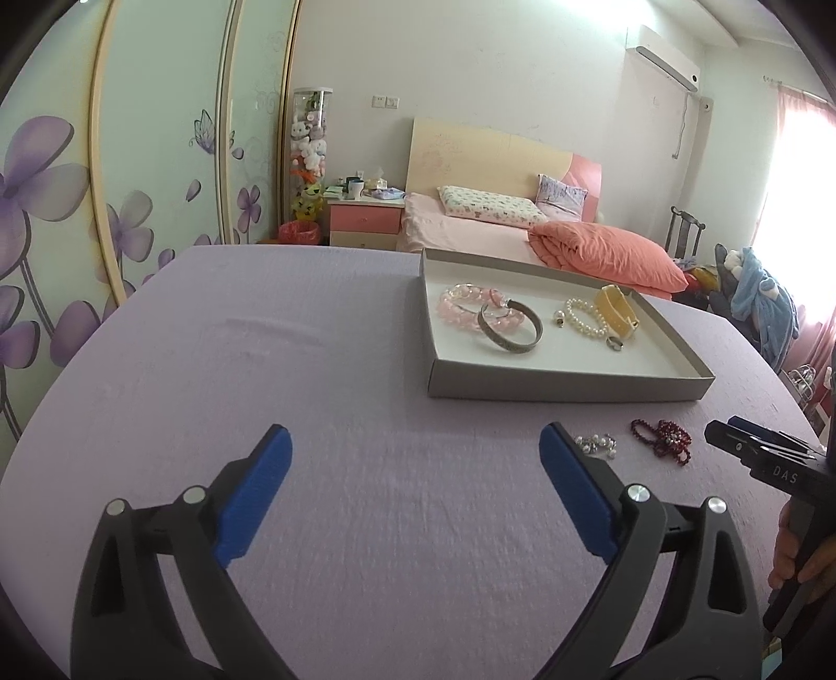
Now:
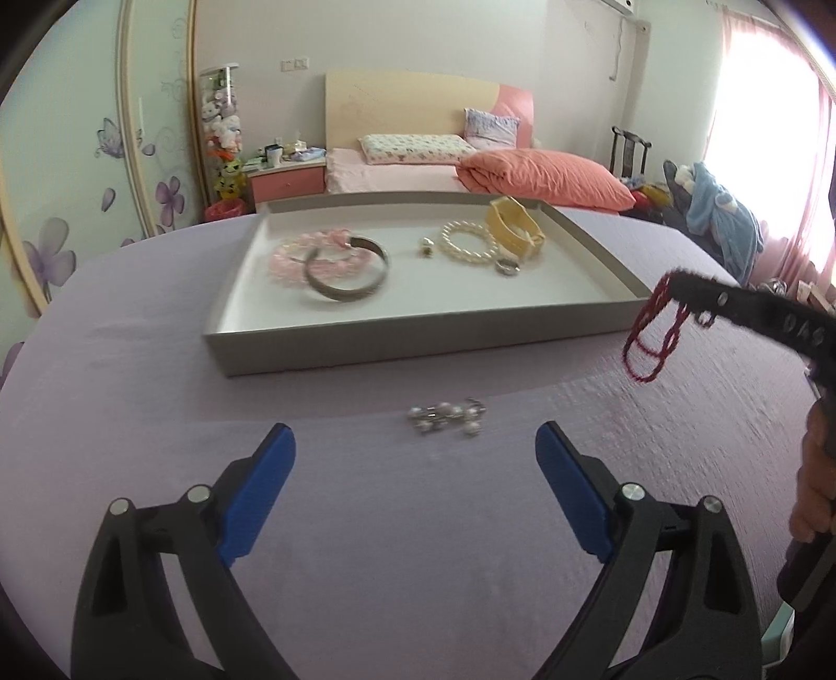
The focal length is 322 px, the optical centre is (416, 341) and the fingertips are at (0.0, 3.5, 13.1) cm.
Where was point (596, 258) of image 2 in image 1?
[673, 344]
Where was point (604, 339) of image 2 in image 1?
[678, 405]
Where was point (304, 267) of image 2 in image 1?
[478, 317]
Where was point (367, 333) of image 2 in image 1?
[535, 379]
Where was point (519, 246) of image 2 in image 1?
[622, 327]
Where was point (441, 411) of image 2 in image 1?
[595, 440]
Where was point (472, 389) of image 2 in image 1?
[603, 430]
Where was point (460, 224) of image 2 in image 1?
[576, 302]
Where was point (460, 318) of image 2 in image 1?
[594, 378]
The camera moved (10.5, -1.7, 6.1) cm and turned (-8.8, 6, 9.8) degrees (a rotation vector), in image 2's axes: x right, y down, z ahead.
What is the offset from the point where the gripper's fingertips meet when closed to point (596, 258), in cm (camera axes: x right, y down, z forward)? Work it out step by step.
Same point in image 1: (673, 344)
Lens distortion: too large to triangulate
Estimated depth ~ 27.8 cm
Right of the camera ~ 18.0 cm
Down from the camera ~ -8.3 cm
Offset = (right, down, depth) - fingertips = (18.0, -8.3, 27.8) - (0.0, 3.5, 13.1) = (18.0, -11.8, 14.7) cm
Between the fingers? no
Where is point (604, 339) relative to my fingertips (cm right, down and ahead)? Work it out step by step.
Same point in image 1: (678, 405)
Lens distortion: too large to triangulate
Estimated depth ~ 22.1 cm
Right of the camera ~ 14.7 cm
Down from the camera ~ -0.1 cm
Offset = (right, down, depth) - fingertips = (14.7, -0.1, 22.1) - (0.0, 3.5, 13.1) = (14.7, -3.6, 9.0) cm
Between the fingers? no
